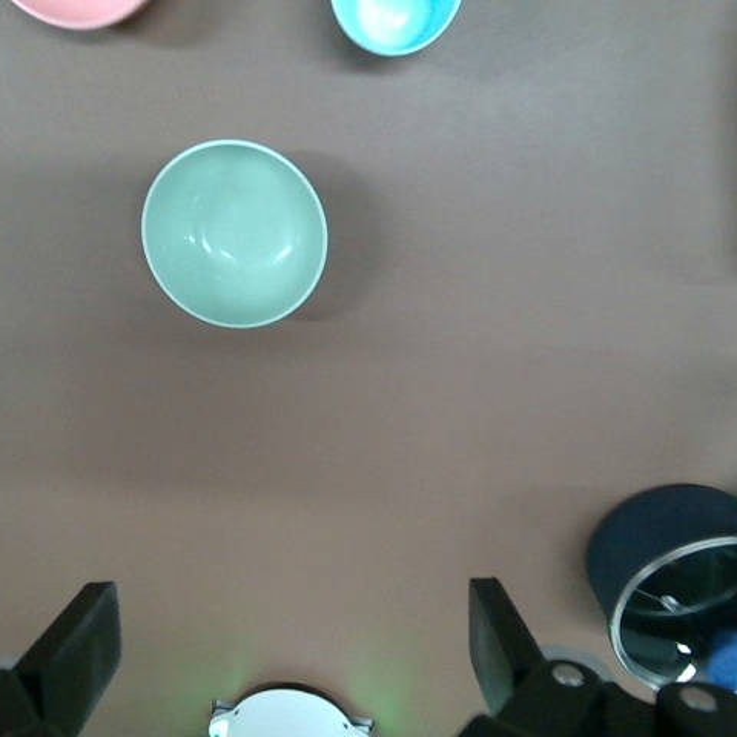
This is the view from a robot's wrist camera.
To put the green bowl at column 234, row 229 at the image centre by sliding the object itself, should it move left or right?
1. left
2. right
2

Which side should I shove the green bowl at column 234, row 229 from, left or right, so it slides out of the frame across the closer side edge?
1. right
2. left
1

